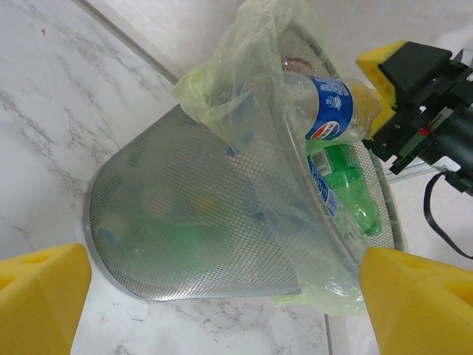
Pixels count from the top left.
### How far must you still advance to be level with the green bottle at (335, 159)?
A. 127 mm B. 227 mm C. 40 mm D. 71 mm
B. 227 mm

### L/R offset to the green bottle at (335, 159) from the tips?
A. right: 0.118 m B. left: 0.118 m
A. right: 0.118 m

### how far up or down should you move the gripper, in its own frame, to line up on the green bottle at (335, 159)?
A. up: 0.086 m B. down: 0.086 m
B. down: 0.086 m

